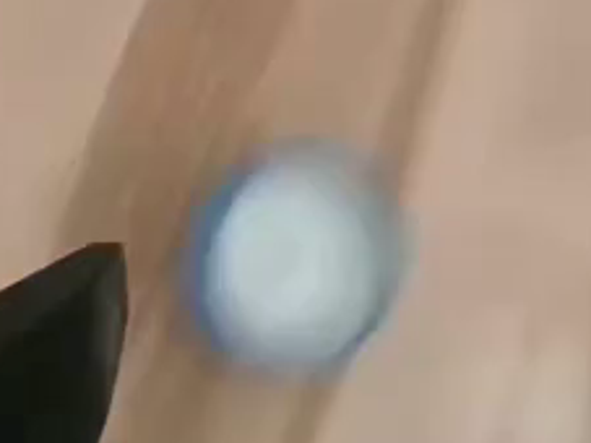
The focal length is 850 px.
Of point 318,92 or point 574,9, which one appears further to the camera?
point 574,9

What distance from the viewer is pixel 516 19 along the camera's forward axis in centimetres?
34.9

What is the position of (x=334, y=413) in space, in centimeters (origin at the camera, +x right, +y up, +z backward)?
(1.4, -6.6, -30.0)

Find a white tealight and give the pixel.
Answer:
[295, 261]

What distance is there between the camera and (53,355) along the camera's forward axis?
0.086 m

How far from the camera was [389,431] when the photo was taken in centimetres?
30.9

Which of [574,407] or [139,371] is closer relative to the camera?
[139,371]

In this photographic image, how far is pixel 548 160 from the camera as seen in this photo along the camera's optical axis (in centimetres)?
35.2

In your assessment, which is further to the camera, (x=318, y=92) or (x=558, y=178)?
(x=558, y=178)

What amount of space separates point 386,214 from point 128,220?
0.318 ft

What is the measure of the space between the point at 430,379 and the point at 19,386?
0.834ft

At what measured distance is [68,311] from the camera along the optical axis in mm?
89

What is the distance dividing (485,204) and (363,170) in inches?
2.28

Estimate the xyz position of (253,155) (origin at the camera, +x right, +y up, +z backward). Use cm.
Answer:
(-1.4, 2.3, -29.1)

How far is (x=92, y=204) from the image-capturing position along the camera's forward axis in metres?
0.265

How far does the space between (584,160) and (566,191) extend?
18 millimetres

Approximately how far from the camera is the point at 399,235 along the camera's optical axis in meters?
0.316

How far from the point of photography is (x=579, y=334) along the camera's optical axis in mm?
353
